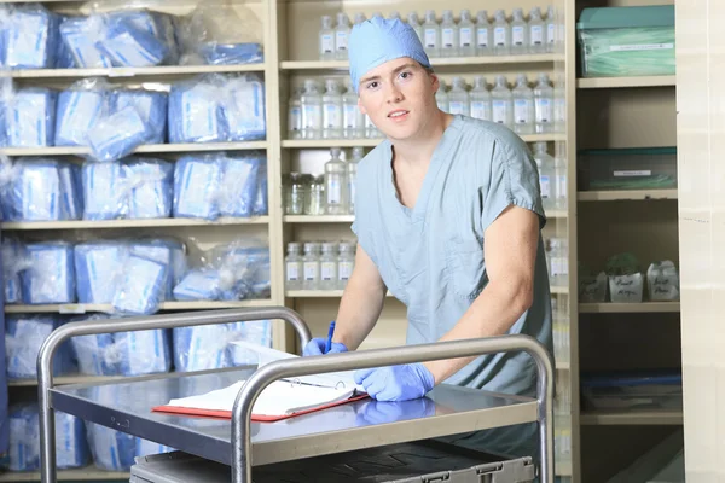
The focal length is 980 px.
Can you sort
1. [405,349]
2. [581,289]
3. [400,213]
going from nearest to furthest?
[405,349], [400,213], [581,289]

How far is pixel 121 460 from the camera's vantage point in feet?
12.9

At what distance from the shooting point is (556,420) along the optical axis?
377cm

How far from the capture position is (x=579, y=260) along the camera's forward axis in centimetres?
394

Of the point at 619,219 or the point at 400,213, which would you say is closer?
the point at 400,213

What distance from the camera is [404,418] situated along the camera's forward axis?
1.36 m

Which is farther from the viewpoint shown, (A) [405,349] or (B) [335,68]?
(B) [335,68]

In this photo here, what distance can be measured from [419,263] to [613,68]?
1881 millimetres

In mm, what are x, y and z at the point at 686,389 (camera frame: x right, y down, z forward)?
(508, 232, 1542)

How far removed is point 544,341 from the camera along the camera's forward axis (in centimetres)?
211

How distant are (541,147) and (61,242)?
198 cm

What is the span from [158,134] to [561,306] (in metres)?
1.70

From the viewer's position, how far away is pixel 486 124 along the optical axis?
6.61 feet

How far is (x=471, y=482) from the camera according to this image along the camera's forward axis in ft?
4.56

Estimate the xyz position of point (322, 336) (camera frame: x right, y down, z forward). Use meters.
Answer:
(-0.17, 0.40, 4.18)

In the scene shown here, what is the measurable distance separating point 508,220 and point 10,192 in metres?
2.64

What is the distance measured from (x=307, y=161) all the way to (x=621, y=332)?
148 cm

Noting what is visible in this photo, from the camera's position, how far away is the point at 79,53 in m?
3.91

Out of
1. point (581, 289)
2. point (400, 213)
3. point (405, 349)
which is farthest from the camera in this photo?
point (581, 289)

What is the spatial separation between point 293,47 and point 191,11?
447 mm

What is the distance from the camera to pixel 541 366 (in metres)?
1.46

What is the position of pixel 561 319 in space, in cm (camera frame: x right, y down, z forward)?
(75, 30, 374)

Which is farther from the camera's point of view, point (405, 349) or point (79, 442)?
point (79, 442)
